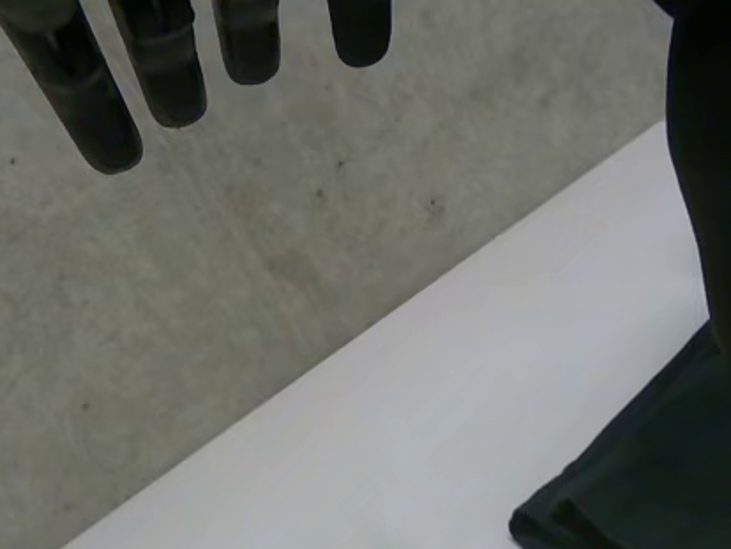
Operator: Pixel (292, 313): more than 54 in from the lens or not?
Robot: No
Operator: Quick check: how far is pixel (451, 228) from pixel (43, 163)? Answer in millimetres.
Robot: ~426 mm
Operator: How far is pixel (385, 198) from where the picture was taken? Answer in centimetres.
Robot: ~76.9 cm
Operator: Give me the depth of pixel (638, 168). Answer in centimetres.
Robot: ~80.5 cm
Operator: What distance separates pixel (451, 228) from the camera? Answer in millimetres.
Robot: ~805 mm
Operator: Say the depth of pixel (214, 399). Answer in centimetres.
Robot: ~69.9 cm
